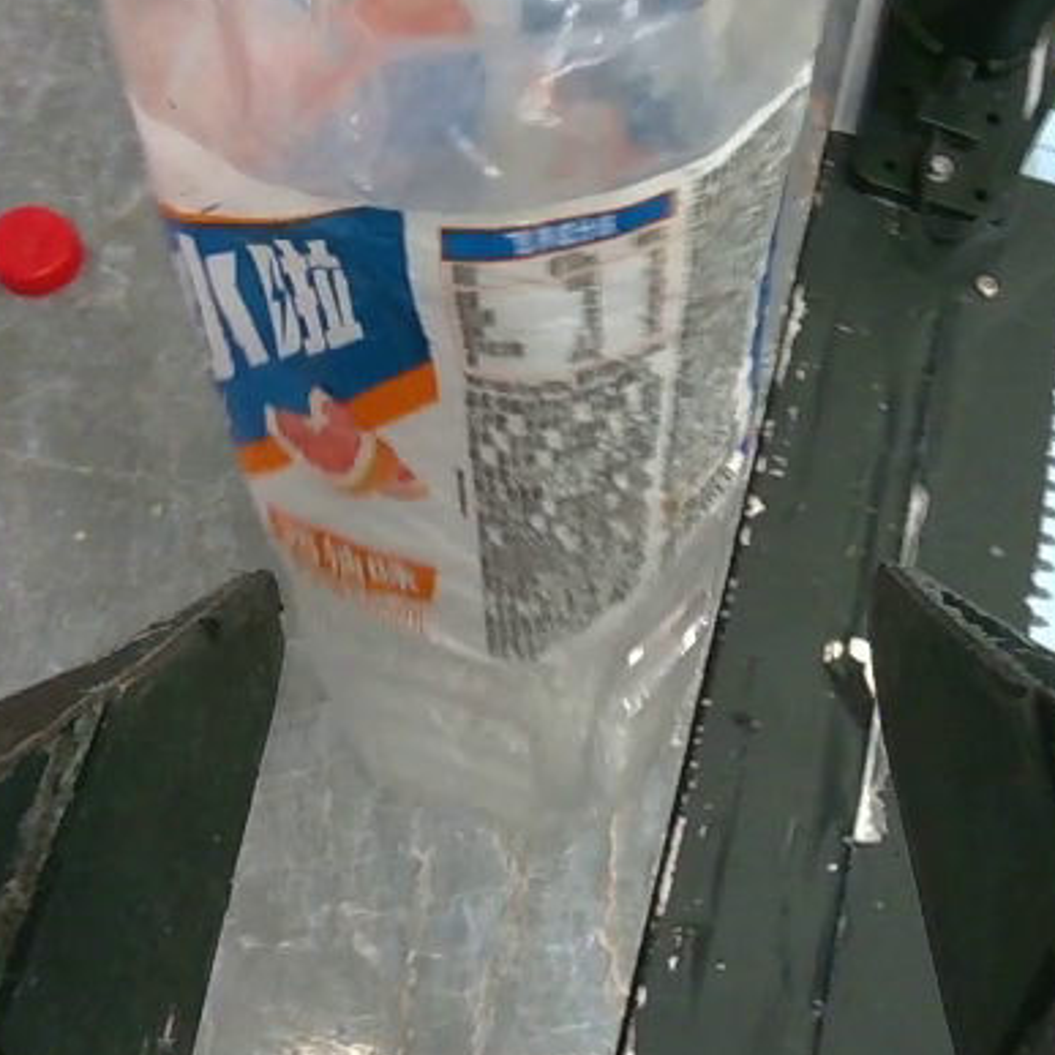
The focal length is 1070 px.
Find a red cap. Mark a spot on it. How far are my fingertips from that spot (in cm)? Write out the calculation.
Where the fingertips would meet: pixel (574, 602), depth ≈ 14.9 cm
Red cap: pixel (34, 249), depth ≈ 37.6 cm
Ahead = object depth - fingertip depth = 37.6 - 14.9 = 22.7 cm
Right of the fingertips ≈ -19.5 cm
Down from the fingertips ≈ -9.5 cm
Distance = sqrt(ahead^2 + right^2 + down^2) = sqrt(22.7^2 + (-19.5)^2 + (-9.5)^2) = 31.4 cm
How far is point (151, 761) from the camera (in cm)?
10.4
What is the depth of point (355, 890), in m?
0.337
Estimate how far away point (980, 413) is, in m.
0.419
